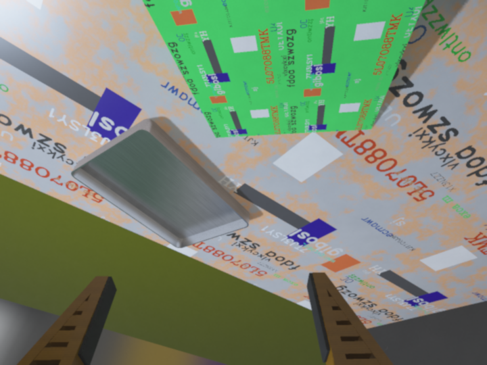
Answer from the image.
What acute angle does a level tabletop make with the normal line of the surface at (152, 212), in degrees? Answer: 90
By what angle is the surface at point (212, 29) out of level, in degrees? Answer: 23
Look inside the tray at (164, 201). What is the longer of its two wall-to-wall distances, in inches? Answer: 7
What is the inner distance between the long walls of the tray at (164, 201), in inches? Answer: 5
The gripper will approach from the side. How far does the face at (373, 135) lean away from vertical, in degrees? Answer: 90
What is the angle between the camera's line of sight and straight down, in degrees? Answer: 48
